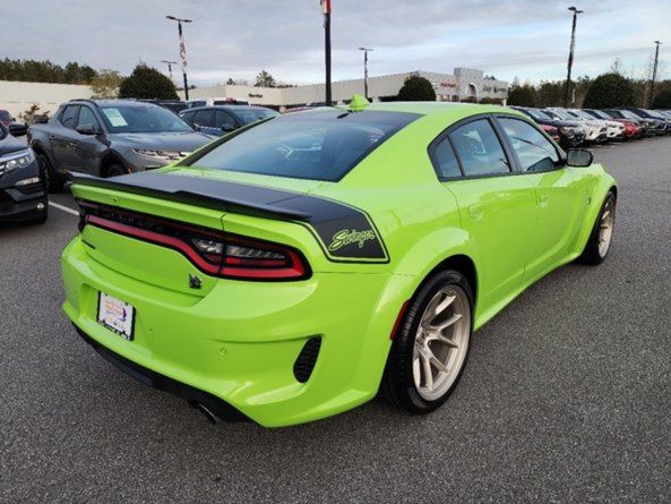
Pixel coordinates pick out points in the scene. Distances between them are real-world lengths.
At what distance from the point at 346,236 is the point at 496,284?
1403 mm

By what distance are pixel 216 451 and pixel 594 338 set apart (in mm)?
2474

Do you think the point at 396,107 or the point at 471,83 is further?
the point at 471,83

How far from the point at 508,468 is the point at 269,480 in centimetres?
99

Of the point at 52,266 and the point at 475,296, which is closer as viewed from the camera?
the point at 475,296

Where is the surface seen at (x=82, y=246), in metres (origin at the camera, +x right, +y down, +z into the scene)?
(-1.29, -0.03, 2.68)

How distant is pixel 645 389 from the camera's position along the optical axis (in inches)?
109

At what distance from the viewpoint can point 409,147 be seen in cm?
259

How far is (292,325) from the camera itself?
6.11ft

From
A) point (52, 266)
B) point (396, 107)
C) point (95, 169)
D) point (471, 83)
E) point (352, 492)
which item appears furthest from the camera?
point (471, 83)

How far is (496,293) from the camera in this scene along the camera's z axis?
121 inches

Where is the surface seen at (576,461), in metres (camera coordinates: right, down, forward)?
(1.03, 0.89, 2.21)

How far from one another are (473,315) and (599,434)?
0.79m

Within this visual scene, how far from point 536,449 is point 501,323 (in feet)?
4.57

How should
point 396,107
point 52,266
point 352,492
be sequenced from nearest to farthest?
point 352,492 → point 396,107 → point 52,266

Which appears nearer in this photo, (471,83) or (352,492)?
(352,492)

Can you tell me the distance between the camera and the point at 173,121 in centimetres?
822

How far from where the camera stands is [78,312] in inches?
100

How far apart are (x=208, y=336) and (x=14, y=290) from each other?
3.25m

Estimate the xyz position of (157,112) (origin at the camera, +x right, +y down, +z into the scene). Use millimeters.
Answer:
(-2793, -2190, 8282)

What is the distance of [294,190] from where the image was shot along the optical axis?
2.21 meters

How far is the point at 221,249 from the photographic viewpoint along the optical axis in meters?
1.94

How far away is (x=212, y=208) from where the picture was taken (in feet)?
6.41
